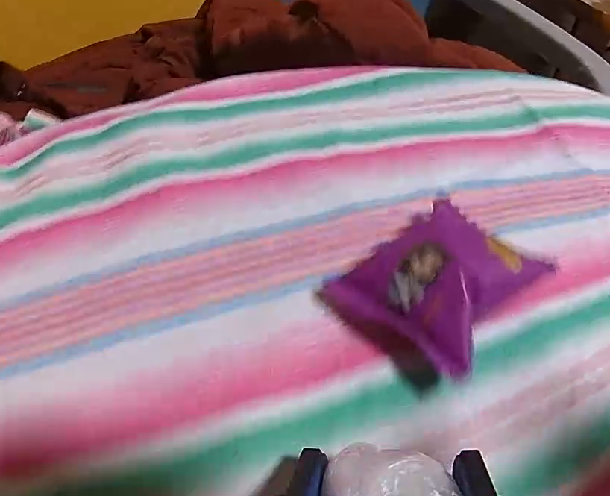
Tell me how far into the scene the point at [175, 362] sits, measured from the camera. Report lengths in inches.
5.6in
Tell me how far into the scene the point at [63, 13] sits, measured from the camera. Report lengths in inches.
23.2in
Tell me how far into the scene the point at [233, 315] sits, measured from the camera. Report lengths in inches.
6.1in
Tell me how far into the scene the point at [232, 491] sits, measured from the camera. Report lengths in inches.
4.5in
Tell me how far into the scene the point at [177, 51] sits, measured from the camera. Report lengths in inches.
20.0in
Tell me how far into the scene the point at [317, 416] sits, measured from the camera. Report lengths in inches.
5.2in
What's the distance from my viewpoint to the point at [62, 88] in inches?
19.3in
